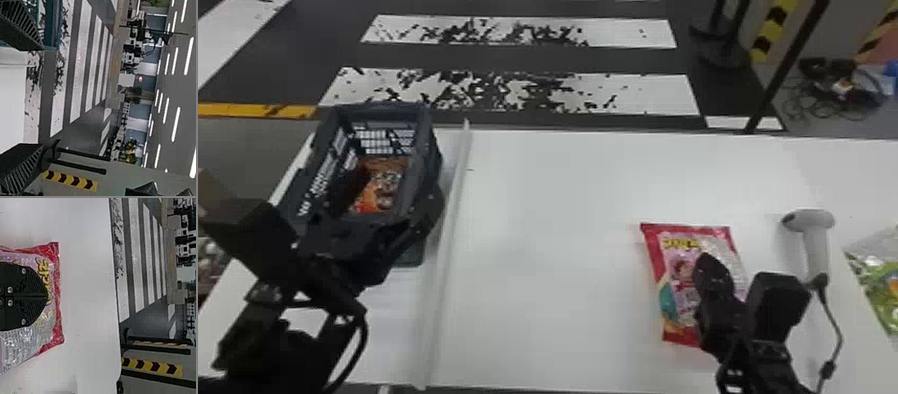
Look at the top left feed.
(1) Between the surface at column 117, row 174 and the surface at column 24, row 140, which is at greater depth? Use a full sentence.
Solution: Between the surface at column 24, row 140 and the surface at column 117, row 174, the one that lies farther from the camera is the surface at column 117, row 174.
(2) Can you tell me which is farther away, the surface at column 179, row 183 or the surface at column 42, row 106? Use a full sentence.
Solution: Out of the surface at column 179, row 183 and the surface at column 42, row 106, the one further from the camera is the surface at column 179, row 183.
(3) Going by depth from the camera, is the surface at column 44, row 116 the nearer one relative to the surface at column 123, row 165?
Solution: yes
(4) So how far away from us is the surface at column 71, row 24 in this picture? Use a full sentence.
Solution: In this image, the depth of the surface at column 71, row 24 is roughly 2.71 m.
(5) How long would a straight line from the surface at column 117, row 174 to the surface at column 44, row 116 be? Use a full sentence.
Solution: In the real scene, the surface at column 117, row 174 and the surface at column 44, row 116 are separated by 1.44 m, point to point.
